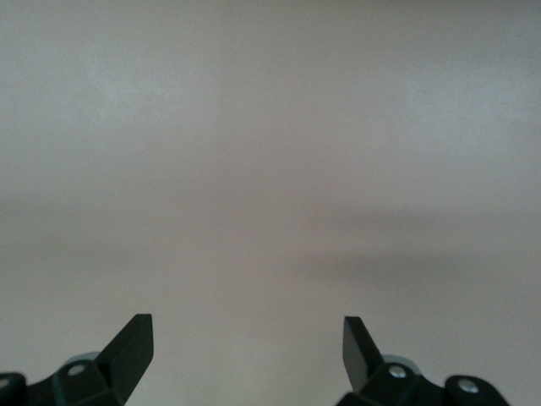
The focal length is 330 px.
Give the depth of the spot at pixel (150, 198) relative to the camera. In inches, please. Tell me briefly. The range from the camera to the spot at pixel (150, 198) is 20.9 inches.
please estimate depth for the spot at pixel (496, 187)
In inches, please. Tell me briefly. Measured from the camera, the spot at pixel (496, 187) is 21.3 inches away.
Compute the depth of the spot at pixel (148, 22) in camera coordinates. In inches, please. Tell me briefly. The spot at pixel (148, 22) sits 18.9 inches from the camera.
